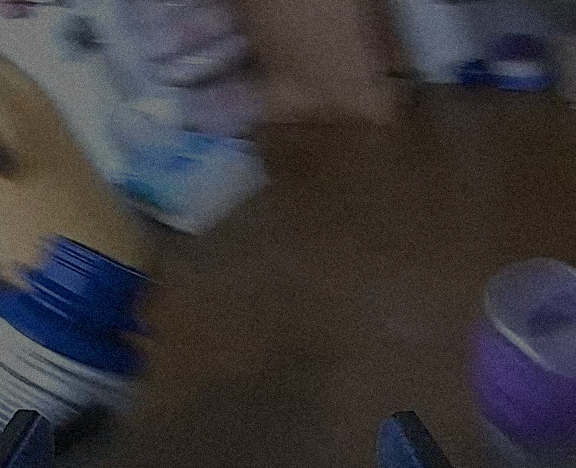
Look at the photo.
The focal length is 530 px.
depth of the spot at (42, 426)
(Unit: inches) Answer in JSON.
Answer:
{"value_in": 3.8}
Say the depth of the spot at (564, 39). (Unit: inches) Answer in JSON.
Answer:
{"value_in": 16.8}
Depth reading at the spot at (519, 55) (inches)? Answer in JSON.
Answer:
{"value_in": 19.9}
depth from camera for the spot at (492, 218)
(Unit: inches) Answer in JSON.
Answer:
{"value_in": 14.6}
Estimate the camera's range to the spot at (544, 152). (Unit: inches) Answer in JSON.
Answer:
{"value_in": 16.2}
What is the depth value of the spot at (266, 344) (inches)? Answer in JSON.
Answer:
{"value_in": 13.7}
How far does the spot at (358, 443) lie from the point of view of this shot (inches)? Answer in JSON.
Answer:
{"value_in": 10.2}
